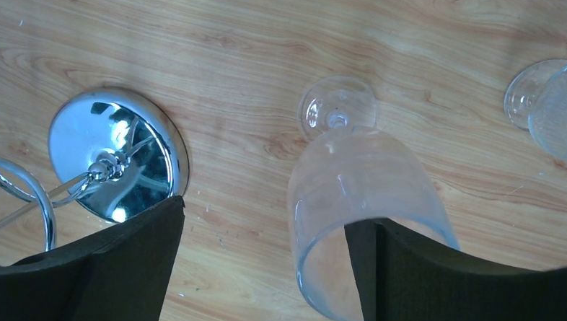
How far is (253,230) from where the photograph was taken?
1.083ft

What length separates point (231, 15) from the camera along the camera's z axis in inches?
10.08

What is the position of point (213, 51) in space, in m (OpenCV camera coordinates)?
(-0.061, -0.095, 0.269)

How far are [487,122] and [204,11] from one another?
0.252 meters

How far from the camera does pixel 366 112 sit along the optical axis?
269mm

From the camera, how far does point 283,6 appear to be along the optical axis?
0.815 ft

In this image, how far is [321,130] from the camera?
0.280 m

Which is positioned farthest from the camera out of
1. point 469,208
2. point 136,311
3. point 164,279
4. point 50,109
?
point 50,109

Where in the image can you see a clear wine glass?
(361, 192)

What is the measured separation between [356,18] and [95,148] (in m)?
0.266

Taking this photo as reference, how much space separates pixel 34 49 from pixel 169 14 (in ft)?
0.487

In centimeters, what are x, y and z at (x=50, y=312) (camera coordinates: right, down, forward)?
(-4.7, 3.1, 6.1)

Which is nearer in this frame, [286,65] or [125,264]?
[125,264]

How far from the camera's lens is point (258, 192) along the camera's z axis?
0.313 metres

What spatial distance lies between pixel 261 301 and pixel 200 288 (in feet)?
0.248

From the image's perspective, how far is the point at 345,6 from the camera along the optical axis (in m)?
0.242

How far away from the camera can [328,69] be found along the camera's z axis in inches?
10.27

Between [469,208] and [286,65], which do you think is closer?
[286,65]
